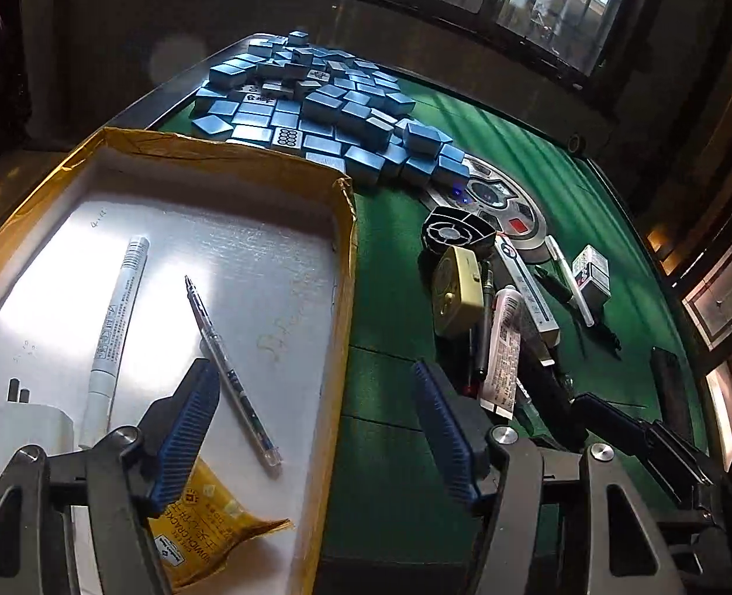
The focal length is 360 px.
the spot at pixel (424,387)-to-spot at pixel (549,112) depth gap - 46.7 inches
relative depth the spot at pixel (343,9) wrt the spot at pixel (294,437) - 34.3 inches
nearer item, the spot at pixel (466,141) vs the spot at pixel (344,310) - the spot at pixel (344,310)
